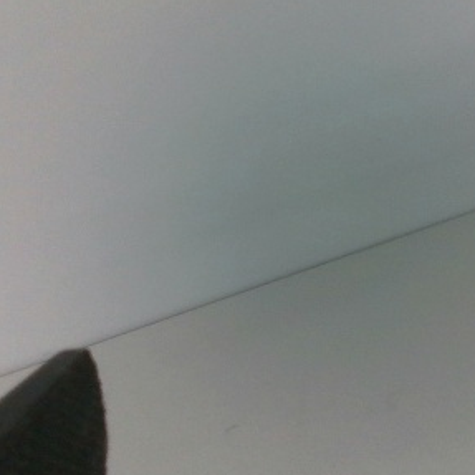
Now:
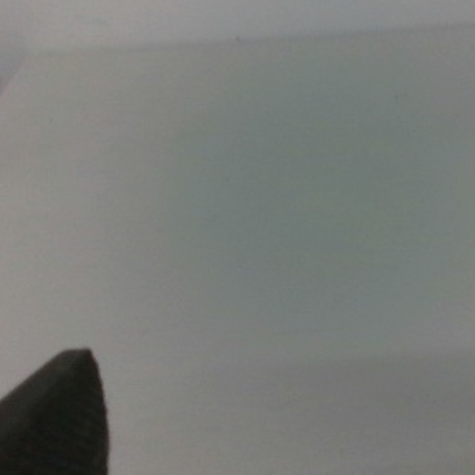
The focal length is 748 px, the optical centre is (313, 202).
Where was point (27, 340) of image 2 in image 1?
out of view
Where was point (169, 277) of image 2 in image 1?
out of view
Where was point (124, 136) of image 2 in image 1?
out of view
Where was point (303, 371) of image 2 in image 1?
out of view
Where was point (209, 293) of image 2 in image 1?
out of view
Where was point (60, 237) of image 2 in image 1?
out of view
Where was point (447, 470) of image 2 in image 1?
out of view
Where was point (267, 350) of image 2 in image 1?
out of view
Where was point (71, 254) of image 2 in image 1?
out of view
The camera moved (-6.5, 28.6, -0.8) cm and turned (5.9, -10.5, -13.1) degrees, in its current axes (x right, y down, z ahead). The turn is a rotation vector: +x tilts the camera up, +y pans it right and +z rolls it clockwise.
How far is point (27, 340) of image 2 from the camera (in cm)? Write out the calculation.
Same point in image 1: out of view, so can't triangulate
Estimated depth ≈ 35.0 cm
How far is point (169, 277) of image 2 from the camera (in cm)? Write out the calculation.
Same point in image 1: out of view, so can't triangulate
Estimated depth ≈ 38.1 cm
